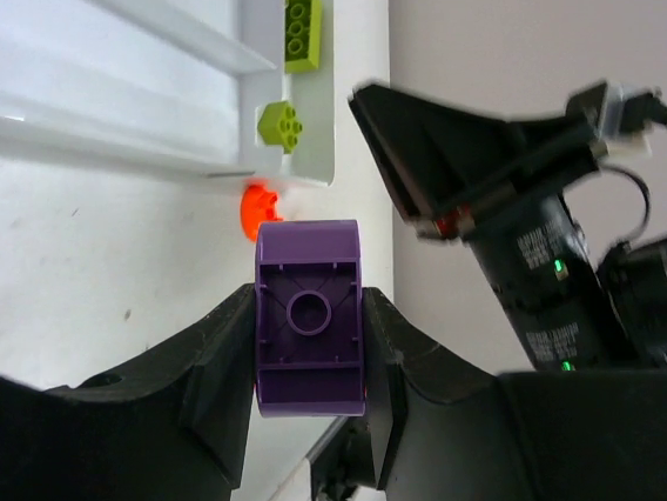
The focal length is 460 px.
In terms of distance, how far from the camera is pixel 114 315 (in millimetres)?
250

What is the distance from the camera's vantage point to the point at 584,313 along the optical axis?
0.251m

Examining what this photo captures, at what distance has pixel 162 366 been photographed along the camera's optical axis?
0.083 meters

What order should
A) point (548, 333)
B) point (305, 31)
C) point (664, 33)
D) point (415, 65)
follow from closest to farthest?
point (548, 333) → point (305, 31) → point (664, 33) → point (415, 65)

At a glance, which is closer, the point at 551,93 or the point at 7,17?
the point at 7,17

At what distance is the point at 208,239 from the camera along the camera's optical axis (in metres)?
0.322

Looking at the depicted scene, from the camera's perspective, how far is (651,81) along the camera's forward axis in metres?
0.643

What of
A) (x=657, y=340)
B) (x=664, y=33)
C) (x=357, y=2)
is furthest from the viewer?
(x=664, y=33)

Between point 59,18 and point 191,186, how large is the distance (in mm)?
119

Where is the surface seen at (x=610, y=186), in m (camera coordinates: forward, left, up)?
(0.685, -0.418, 0.097)

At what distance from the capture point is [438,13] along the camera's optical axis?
0.744 m

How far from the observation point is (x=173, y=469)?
2.61 inches

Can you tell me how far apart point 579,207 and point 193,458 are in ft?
2.477

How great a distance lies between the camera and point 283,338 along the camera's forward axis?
0.458 ft

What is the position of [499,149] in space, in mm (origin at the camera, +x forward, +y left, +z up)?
(245, -89, 54)

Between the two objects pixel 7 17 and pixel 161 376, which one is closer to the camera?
pixel 161 376

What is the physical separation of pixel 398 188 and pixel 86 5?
0.626ft

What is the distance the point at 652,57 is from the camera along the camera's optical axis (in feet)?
2.093

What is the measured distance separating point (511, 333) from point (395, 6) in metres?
0.584

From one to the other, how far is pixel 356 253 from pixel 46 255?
0.158 m

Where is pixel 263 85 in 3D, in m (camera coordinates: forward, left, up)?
(0.335, 0.051, 0.121)

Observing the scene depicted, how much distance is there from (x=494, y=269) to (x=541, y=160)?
6.6cm
